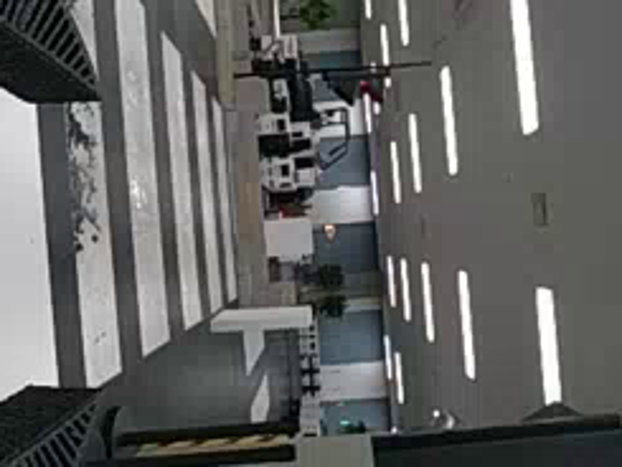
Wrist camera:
For the spot at pixel (100,59) versus the spot at pixel (402,328), the deeper object is the spot at pixel (402,328).
For the spot at pixel (559,85) versus the spot at pixel (453,280), the deeper object is the spot at pixel (453,280).
For the spot at pixel (120,8) versus the spot at pixel (326,11), the deeper object is the spot at pixel (326,11).
